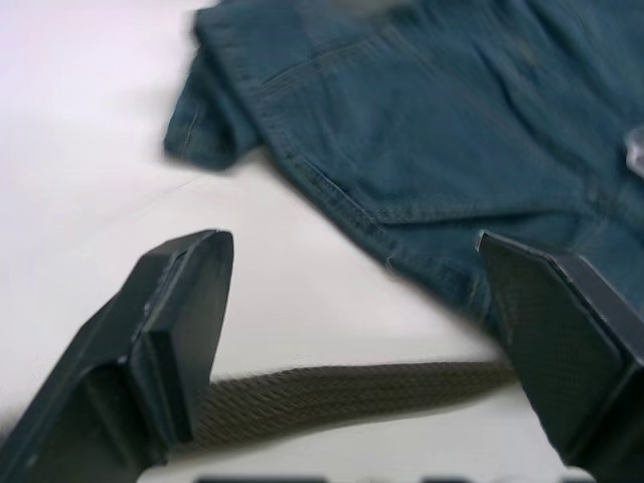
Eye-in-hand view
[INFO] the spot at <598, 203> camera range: 0.267 m
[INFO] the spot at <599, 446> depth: 0.063 m
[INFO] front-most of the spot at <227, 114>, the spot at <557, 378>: the spot at <557, 378>
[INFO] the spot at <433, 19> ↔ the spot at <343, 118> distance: 0.147 m
